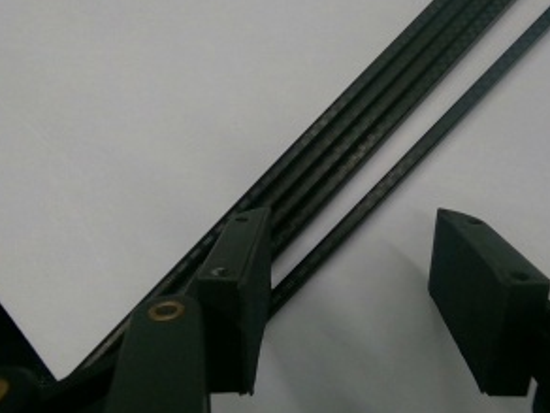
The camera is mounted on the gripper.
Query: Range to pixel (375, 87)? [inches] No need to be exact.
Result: 5
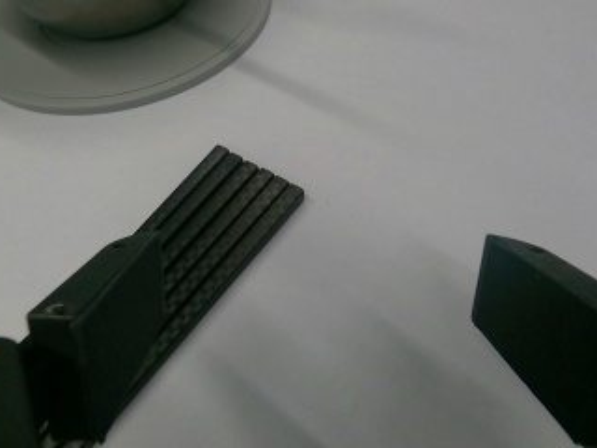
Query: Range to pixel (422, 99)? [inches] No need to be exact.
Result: 7
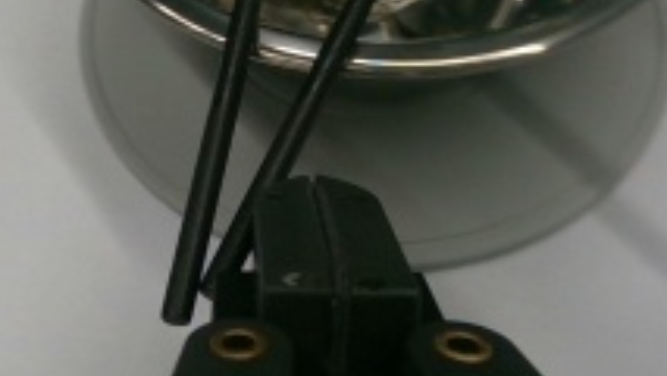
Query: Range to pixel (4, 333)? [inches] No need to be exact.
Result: 6
